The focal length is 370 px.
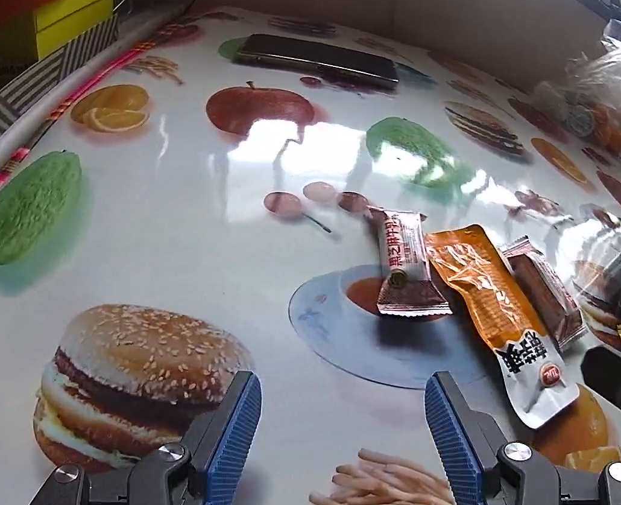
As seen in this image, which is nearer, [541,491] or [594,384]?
[541,491]

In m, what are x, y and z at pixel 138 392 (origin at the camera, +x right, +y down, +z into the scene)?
(-0.069, 0.053, 0.128)

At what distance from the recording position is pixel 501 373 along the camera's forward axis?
154mm

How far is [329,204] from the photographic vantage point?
0.697ft

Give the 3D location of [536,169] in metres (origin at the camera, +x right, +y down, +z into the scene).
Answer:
(0.217, -0.086, 0.308)

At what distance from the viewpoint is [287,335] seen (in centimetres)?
15.6

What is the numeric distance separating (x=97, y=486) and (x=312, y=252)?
0.473 ft

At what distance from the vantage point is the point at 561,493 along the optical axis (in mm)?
56

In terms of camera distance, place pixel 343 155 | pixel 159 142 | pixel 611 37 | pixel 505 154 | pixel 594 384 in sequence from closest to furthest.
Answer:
pixel 594 384 < pixel 159 142 < pixel 343 155 < pixel 505 154 < pixel 611 37

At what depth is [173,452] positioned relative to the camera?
75 mm

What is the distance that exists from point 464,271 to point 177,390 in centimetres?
15.6

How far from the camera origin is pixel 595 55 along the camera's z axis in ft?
1.233

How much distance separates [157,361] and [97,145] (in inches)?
6.29

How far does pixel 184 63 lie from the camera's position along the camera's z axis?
0.306m

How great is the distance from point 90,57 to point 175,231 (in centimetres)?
30.1

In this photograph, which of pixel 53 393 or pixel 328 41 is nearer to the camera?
pixel 53 393

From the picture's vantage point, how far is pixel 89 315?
14.3 cm

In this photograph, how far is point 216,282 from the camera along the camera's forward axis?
6.53 inches

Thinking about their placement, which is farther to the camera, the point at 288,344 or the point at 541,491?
the point at 288,344

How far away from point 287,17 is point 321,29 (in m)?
0.059

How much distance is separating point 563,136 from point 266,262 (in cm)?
46.2

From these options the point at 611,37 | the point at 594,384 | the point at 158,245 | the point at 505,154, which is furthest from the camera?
the point at 611,37

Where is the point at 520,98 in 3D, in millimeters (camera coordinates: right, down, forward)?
(300, -235, 450)
